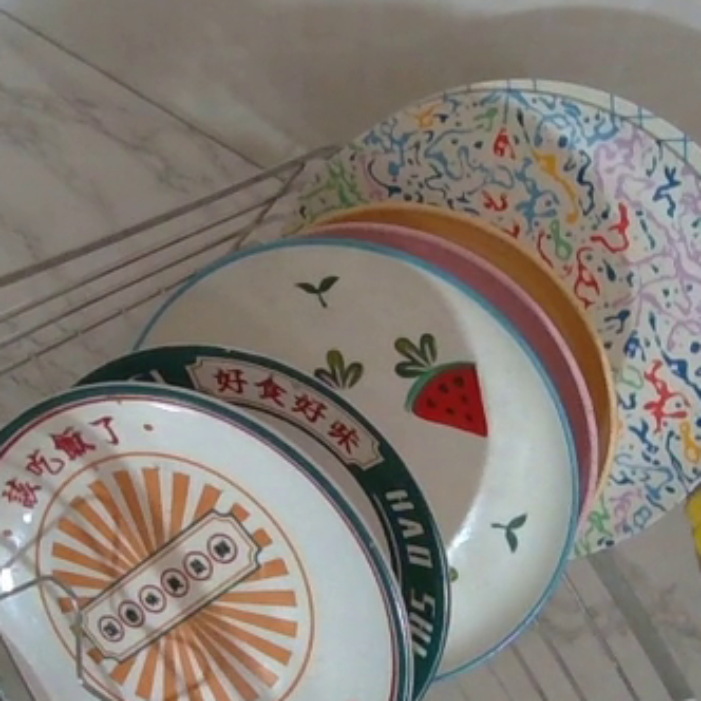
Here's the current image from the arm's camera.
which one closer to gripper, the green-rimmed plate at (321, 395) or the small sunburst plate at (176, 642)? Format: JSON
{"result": "green-rimmed plate"}
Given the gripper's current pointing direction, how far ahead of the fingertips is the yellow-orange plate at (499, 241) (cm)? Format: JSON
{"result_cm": 26.9}
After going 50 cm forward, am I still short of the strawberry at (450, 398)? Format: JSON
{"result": false}
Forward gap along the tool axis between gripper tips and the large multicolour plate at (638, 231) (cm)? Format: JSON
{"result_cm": 32.6}
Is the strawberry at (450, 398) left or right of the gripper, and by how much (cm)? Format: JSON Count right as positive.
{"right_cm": 6.4}
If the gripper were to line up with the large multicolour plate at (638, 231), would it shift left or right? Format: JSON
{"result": "right"}
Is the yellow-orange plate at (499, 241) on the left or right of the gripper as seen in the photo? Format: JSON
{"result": "right"}
